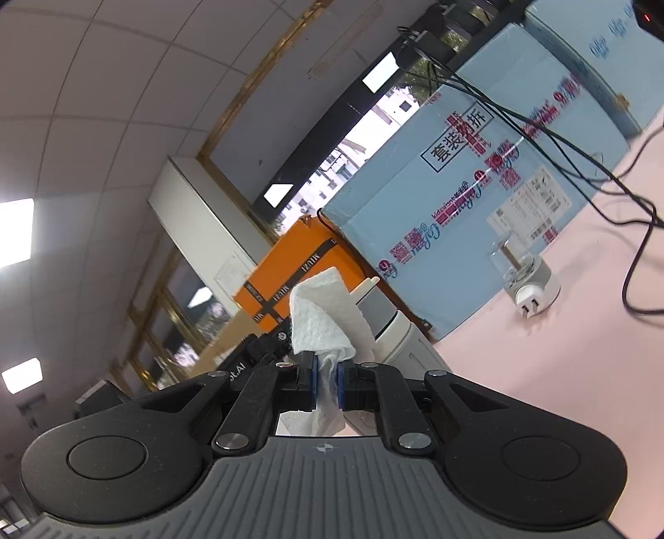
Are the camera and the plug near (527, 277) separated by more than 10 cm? yes
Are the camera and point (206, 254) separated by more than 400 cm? no
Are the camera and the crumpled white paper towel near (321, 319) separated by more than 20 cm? no
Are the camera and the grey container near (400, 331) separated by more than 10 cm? yes
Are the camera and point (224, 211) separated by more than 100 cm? yes
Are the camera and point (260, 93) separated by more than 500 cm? no
